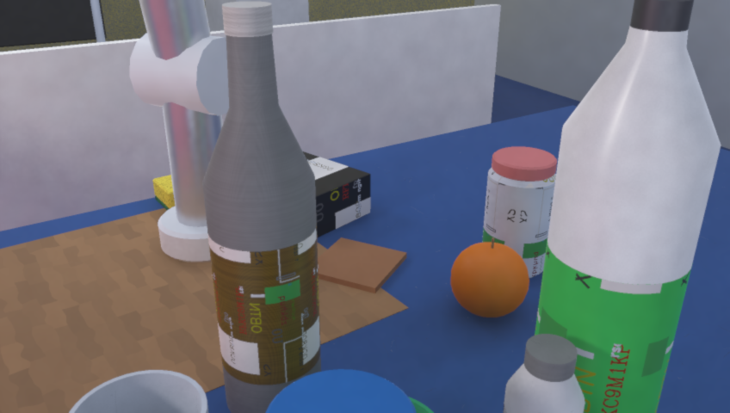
Q: Does the bottle located at (x=261, y=226) appear deeper in the image than the point at (x=178, y=54)? Answer yes or no.
A: no
Q: distance from camera to the tile located at (x=359, y=264) in mm?
A: about 699 mm
Q: In three-dimensional space, how far apart are the tile located at (x=359, y=264) and the point at (x=22, y=59) in mm?
A: about 613 mm
Q: The point at (x=149, y=210) — depth in mm?
A: about 841 mm
